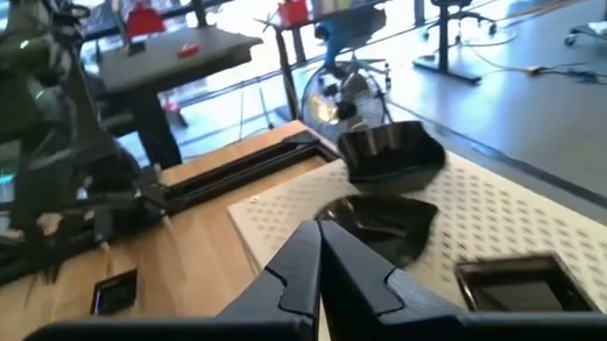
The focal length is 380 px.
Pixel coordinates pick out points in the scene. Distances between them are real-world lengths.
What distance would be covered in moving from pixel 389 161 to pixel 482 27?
4294 mm

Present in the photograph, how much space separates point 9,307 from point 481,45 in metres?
3.950

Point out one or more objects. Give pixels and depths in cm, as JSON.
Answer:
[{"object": "stand", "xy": [559, 228], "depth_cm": 28.6}]

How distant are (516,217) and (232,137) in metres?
2.737

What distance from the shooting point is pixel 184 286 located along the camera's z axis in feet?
1.683

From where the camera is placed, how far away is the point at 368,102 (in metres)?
2.309

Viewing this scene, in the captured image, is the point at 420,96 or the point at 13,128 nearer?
the point at 13,128

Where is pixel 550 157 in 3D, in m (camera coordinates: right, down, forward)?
(1.287, -0.067, 2.012)

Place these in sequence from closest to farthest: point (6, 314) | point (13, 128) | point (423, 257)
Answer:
point (423, 257) < point (13, 128) < point (6, 314)

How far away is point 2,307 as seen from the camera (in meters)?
0.535

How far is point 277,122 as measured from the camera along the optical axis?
298.8cm

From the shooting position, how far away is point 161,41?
53.94 inches

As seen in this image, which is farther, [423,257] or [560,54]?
[560,54]

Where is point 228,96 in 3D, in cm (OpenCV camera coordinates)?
(-74.3, -74.0, 370.7)

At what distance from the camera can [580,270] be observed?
25.3cm

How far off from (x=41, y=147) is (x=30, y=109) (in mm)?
66

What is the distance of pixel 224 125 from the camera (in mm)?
3169

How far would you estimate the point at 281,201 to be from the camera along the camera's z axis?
1.240 feet
